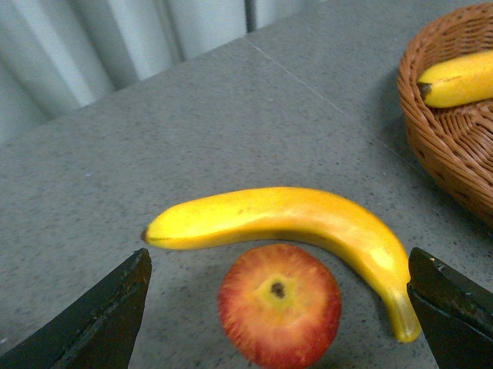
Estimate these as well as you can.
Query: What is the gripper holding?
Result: Nothing
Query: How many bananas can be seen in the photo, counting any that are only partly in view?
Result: Two bananas can be seen.
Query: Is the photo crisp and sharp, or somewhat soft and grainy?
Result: The photo is somewhat soft and grainy.
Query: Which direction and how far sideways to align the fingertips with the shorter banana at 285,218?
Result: 0.02 metres to the right, more or less.
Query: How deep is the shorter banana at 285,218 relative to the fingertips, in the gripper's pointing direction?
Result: 0.09 metres along the approach axis.
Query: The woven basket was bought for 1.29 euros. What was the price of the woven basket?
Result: 1.29 euros
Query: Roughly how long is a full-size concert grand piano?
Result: A full-size concert grand piano is roughly 2.7 metres long.
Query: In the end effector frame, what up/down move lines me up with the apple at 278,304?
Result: 0.05 metres down in the tool frame.
